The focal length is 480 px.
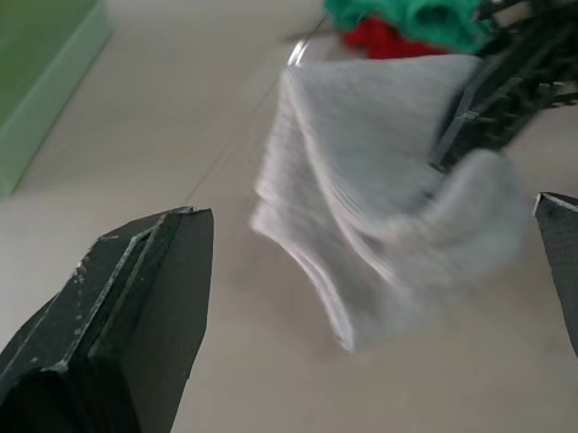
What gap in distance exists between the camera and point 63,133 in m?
0.356

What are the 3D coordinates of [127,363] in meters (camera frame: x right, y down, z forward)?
(-0.020, 0.018, 0.061)

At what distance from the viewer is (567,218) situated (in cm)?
8.6

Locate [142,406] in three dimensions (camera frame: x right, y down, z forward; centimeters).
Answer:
(-1.9, 2.5, 6.5)

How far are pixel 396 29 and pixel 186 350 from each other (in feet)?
1.192

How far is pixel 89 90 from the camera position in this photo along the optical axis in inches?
16.02

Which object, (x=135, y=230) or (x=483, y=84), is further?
(x=483, y=84)

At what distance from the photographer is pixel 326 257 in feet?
0.538

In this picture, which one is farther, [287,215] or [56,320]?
[287,215]

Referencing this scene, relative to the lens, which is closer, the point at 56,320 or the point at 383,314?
the point at 56,320

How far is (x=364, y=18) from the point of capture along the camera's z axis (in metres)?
0.399

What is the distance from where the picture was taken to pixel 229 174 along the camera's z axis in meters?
0.308

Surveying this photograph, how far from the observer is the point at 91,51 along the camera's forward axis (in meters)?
0.421

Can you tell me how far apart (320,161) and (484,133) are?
6.2cm

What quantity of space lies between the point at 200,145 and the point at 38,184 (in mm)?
104

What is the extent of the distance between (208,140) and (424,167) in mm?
207

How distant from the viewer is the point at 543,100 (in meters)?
0.168

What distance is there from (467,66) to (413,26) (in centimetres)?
22.2

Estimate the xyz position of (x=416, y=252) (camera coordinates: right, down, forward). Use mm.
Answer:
(40, 11, 147)

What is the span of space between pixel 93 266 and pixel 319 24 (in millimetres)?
457

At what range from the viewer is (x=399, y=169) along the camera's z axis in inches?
6.29
